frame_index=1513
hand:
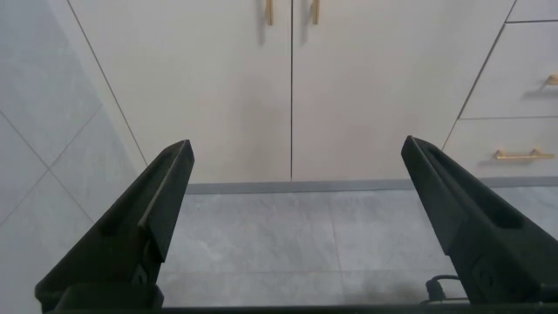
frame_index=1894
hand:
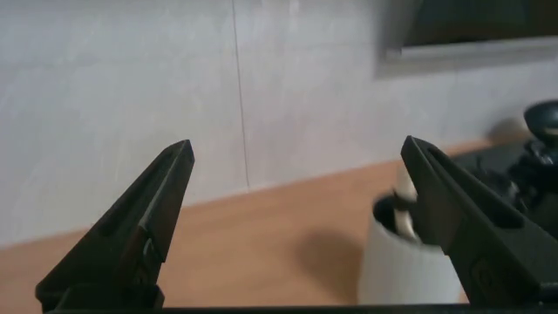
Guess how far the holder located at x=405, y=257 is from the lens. approximately 39.5 centimeters
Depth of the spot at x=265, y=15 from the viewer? approximately 68.2 centimeters
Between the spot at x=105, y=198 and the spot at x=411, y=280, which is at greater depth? the spot at x=105, y=198
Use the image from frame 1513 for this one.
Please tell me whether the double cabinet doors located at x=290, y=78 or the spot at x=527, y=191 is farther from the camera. the spot at x=527, y=191
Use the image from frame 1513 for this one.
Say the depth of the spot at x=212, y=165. approximately 79.9 centimeters
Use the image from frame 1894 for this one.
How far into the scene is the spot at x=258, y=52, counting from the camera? approximately 71.5 centimeters
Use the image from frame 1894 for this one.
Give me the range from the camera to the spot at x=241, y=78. approximately 72.7 centimeters
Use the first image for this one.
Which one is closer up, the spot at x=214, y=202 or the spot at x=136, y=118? the spot at x=136, y=118
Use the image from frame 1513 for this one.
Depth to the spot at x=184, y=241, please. approximately 84.7 centimeters
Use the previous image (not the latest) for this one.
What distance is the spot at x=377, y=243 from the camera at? approximately 83.6 centimeters
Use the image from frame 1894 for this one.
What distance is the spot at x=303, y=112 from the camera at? approximately 83.8 centimeters
